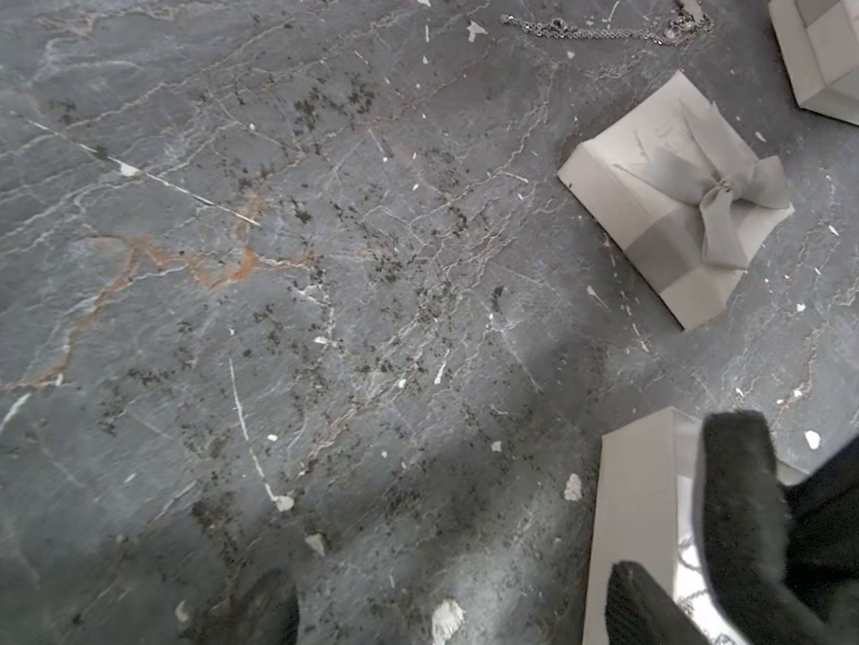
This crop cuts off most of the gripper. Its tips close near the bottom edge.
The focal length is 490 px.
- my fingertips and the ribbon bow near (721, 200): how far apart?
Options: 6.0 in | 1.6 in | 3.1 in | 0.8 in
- 6.0 in
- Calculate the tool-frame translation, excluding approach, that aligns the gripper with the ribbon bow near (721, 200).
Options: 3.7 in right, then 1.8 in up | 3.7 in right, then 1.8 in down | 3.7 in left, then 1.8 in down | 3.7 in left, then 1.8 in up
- 3.7 in right, then 1.8 in up
